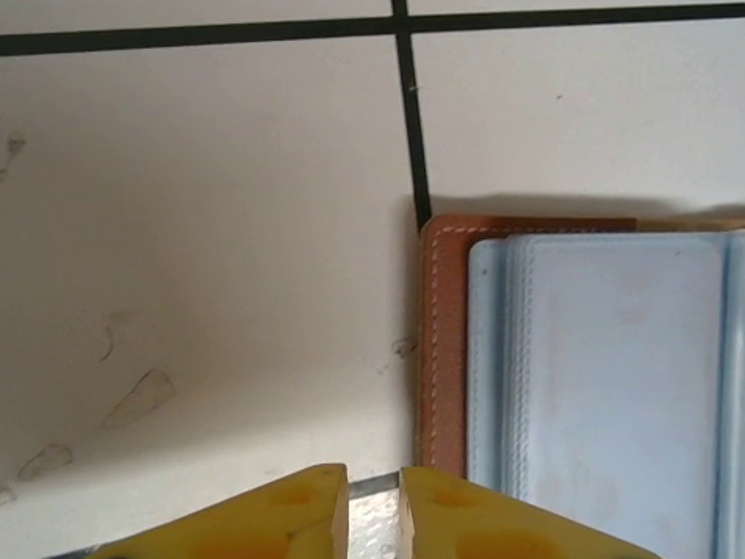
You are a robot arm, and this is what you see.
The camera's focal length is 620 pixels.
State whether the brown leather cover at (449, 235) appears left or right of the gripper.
Right
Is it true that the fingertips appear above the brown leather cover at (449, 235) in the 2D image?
No
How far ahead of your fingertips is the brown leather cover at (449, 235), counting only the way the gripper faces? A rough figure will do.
Approximately 0.05 metres
